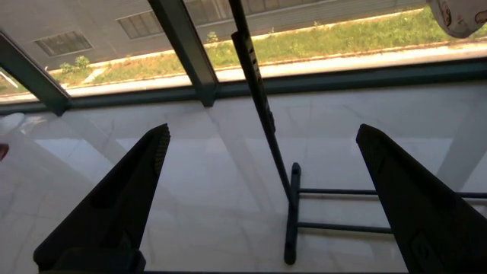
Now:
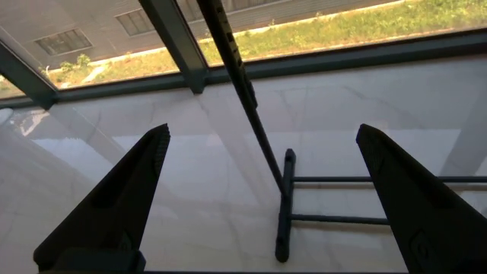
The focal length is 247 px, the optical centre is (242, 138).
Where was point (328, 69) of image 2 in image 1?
[328, 87]
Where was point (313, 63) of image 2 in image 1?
[315, 80]
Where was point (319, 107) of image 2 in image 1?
[319, 125]
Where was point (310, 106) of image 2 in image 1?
[311, 123]
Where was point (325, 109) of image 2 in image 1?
[325, 127]
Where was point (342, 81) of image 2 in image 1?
[341, 99]
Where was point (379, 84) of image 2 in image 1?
[377, 103]
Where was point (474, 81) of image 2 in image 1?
[465, 106]
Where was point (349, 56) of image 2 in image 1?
[349, 75]
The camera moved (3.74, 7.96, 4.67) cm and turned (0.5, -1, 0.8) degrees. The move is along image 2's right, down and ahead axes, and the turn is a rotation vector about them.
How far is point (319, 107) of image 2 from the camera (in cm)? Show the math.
In image 1: (319, 125)
Lens distortion: small
Corrected for the turn = (319, 125) rotated by (-0.5, 1, -0.8) degrees = (324, 126)
Disparity in y = 126 - 107 = 19 px
Pixels from centre = 126 - 138 = -12 px
Depth = (focal length × move down - pixels from centre × move ahead) / disparity = (247 × 7.96 - (-12) × 4.67) / 19 = (1966.12 - (-56.04)) / 19 = 2022.16 / 19 = 106.4 cm
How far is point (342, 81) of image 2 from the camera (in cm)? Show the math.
In image 1: (341, 99)
Lens distortion: small
Corrected for the turn = (341, 99) rotated by (-0.5, 1, -0.8) degrees = (345, 100)
Disparity in y = 100 - 81 = 19 px
Pixels from centre = 100 - 138 = -38 px
Depth = (focal length × move down - pixels from centre × move ahead) / disparity = (247 × 7.96 - (-38) × 4.67) / 19 = (1966.12 - (-177.46)) / 19 = 2143.58 / 19 = 112.8 cm
